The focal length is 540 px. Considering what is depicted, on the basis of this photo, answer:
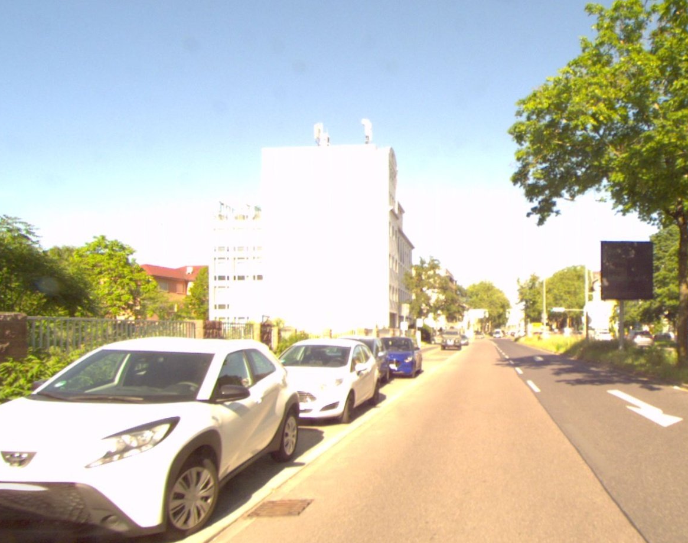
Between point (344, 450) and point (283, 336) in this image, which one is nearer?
point (344, 450)

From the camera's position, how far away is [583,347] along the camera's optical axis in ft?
85.0

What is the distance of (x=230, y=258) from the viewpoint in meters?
73.4

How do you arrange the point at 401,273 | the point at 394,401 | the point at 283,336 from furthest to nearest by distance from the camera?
the point at 401,273, the point at 283,336, the point at 394,401

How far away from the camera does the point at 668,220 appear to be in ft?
49.3

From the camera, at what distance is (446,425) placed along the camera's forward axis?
939 cm

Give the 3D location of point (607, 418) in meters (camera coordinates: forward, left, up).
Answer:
(8.63, -4.71, -2.60)

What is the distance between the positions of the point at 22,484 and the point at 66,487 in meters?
0.26

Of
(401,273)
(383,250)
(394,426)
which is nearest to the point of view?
(394,426)

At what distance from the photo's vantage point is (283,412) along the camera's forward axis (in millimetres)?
6724

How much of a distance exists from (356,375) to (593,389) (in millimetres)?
6953

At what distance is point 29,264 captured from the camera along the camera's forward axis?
2214 centimetres

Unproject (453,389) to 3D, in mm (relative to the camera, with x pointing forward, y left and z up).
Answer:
(15249, -3241, -3432)

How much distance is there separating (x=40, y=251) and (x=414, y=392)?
48.4 feet

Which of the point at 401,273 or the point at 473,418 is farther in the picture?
the point at 401,273

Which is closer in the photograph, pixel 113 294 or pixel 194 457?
pixel 194 457

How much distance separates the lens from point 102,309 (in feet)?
80.7

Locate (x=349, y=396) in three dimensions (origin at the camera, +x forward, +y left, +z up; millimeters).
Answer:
(9491, -158, -2192)

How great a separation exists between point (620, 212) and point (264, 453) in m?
13.1

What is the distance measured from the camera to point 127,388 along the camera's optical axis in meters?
6.39

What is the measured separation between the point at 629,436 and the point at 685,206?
11.0 meters

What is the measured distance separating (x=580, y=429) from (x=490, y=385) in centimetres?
763

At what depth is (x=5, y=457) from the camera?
4.22 m
